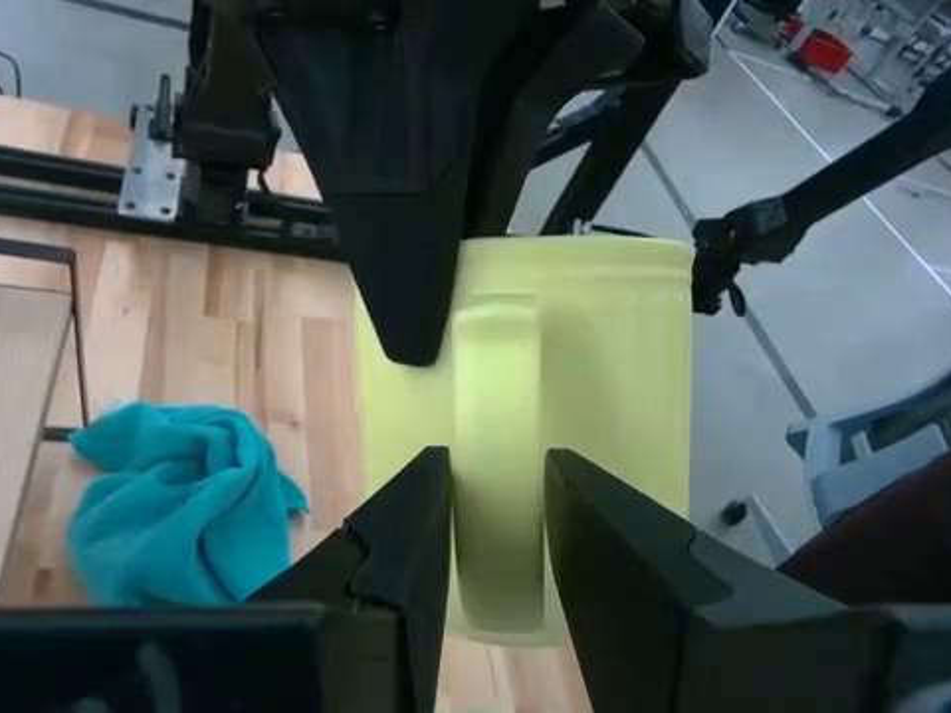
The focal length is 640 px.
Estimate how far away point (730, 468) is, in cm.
191.3
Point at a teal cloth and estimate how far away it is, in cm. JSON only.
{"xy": [179, 531], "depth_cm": 38.5}
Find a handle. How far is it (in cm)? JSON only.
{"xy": [496, 454], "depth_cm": 9.9}
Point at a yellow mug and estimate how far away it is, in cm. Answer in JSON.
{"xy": [561, 369], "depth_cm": 12.5}
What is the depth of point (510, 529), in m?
0.100
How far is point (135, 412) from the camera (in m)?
0.463
